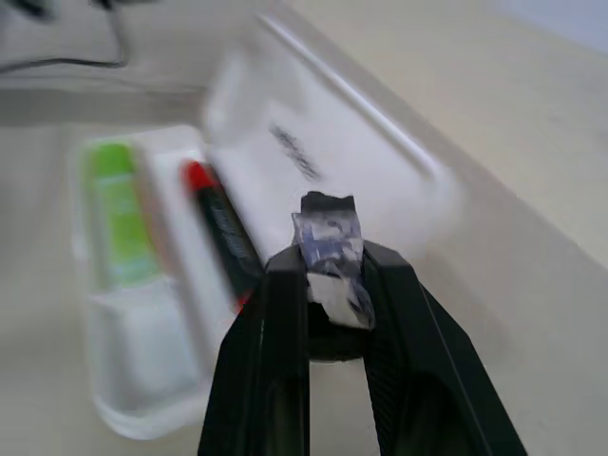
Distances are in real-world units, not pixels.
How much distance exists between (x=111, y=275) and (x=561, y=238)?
279 mm

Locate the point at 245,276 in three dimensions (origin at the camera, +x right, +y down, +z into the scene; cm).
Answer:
(-2.9, 2.7, 20.4)

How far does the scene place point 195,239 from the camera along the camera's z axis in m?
0.230

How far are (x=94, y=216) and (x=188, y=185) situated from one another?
0.203 feet

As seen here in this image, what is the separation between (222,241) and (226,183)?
0.175 ft

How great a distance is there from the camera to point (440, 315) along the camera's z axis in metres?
0.066

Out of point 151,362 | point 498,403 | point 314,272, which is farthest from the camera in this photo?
point 151,362

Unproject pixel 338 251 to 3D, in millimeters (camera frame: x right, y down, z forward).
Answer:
(9, 5, 83)

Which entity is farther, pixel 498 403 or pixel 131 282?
pixel 131 282

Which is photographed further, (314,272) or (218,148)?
(218,148)

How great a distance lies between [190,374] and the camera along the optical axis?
17.0 cm

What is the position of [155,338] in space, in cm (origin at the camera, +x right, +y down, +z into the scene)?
(-7.1, 5.5, 18.4)

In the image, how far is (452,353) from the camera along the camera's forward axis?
0.201 ft

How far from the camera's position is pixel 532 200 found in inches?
10.59

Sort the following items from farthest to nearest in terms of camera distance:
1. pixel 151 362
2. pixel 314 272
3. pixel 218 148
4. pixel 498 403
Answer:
1. pixel 218 148
2. pixel 151 362
3. pixel 314 272
4. pixel 498 403

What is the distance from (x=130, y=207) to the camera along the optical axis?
24.2 cm

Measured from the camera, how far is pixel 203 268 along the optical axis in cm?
21.5

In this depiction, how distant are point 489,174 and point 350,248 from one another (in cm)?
25.0

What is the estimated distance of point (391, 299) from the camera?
0.218 feet

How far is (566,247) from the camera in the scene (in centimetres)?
23.8

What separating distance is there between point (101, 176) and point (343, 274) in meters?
0.232

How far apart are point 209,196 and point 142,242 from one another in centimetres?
5.0

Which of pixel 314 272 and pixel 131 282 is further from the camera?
pixel 131 282
